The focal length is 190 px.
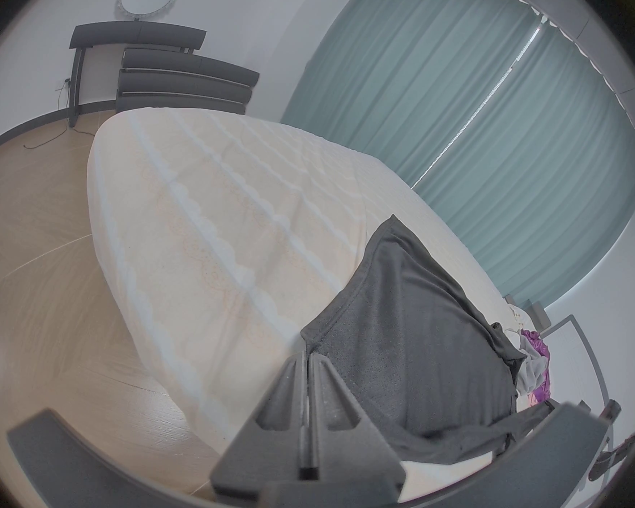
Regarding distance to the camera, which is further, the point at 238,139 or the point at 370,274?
the point at 238,139

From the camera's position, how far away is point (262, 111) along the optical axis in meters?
1.683

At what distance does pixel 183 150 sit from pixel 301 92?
7.135 ft

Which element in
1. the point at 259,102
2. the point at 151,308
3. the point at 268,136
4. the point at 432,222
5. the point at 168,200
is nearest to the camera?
the point at 151,308

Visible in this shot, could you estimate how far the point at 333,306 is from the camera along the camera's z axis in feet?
0.538

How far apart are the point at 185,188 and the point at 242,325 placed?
5.82 inches

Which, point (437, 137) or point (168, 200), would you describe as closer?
point (168, 200)

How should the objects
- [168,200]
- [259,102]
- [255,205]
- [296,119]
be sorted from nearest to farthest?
[168,200], [255,205], [259,102], [296,119]

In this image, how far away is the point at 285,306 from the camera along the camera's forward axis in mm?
142

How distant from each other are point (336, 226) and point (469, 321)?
0.350 meters

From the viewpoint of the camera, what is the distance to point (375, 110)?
137.0 centimetres

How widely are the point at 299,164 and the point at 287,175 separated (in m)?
0.080

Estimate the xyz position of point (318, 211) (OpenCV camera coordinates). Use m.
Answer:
(0.001, -0.059, 0.258)

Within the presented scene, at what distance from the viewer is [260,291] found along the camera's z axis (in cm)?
13.9

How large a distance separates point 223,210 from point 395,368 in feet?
0.721

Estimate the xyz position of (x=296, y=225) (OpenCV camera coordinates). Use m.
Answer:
(-0.023, -0.032, 0.211)

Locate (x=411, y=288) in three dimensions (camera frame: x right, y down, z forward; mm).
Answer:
(140, 51, 261)

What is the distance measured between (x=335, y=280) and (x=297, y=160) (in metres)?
0.275

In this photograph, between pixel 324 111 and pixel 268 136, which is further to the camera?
pixel 324 111

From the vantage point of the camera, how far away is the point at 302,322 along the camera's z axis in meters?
0.140

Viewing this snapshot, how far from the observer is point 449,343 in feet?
0.753

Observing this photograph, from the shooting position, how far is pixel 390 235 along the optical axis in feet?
1.064

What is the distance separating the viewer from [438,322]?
24.6 cm
